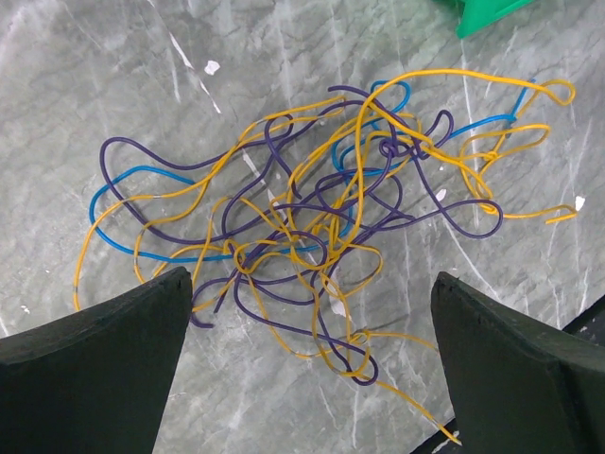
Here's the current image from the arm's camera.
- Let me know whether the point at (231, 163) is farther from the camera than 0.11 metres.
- yes
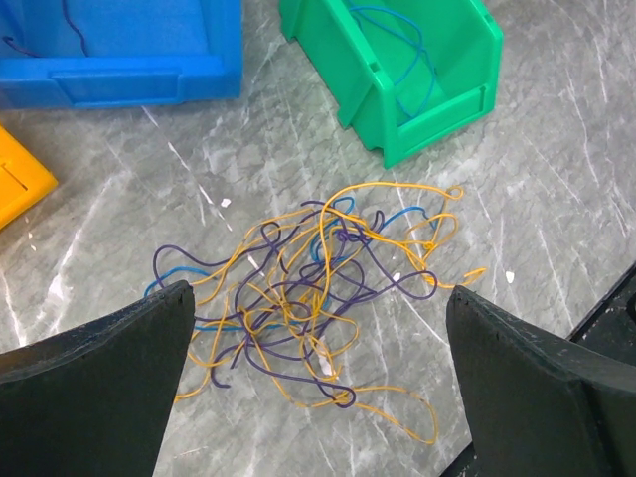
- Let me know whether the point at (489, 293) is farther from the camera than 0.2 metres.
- yes
